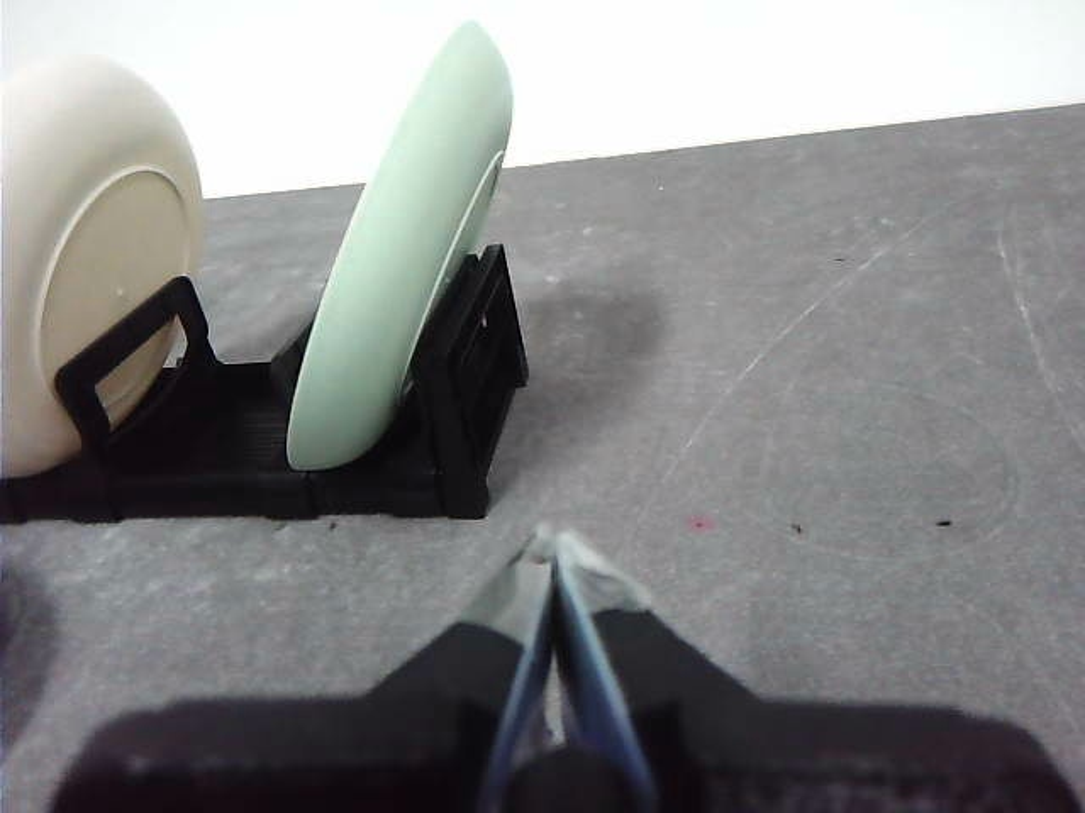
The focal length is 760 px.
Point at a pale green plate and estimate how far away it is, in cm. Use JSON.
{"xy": [416, 224], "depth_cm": 24.5}
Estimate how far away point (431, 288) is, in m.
0.266
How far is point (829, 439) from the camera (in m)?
0.335
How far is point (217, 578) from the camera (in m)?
0.320
